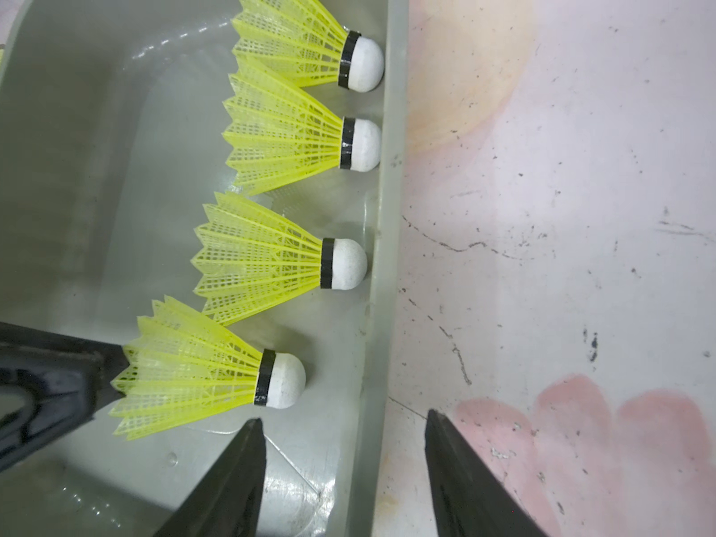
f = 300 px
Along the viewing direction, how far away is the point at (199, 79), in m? 0.216 m.
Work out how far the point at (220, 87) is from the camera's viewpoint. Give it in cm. 21.1 cm.
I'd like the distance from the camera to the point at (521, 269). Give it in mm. 157 mm.
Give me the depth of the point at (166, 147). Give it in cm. 21.4 cm.
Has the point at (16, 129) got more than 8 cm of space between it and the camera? Yes.
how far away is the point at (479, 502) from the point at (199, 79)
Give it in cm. 27.4 cm.
